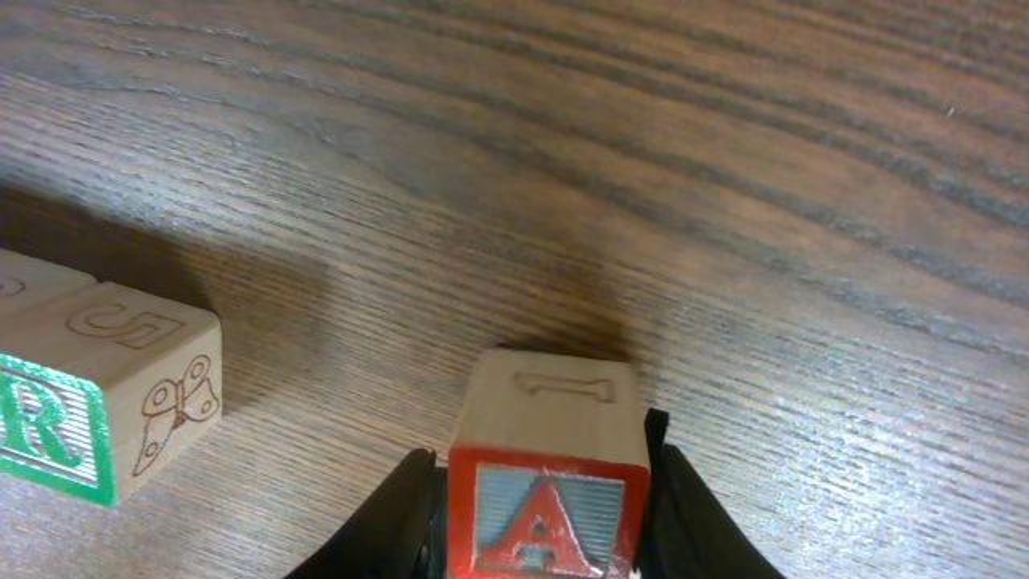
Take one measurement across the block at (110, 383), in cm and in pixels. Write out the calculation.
Physical size ≈ 4.7 cm
Edges: (110, 283), (110, 504)
Size in the image = 504 - 283 = 221 px
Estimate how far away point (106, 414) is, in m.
0.09
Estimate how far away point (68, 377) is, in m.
0.09
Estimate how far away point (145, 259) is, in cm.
11.5
